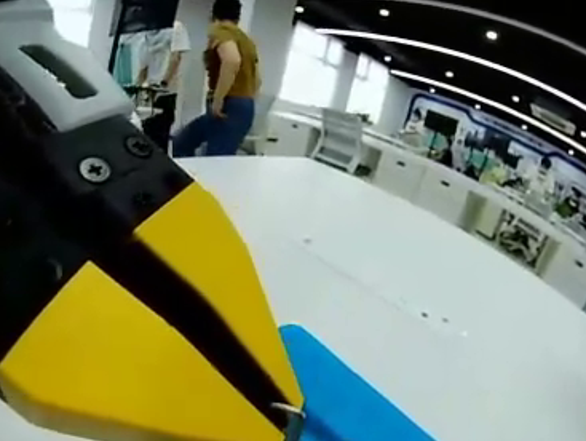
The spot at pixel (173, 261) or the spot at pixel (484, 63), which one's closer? the spot at pixel (173, 261)
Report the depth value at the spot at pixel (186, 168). 29.0 inches
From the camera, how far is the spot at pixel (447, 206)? 82.9 inches
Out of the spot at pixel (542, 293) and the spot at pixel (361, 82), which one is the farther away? the spot at pixel (361, 82)
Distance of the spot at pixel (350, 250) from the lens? 20.2 inches
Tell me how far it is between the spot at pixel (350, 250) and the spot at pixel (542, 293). 19.5 inches
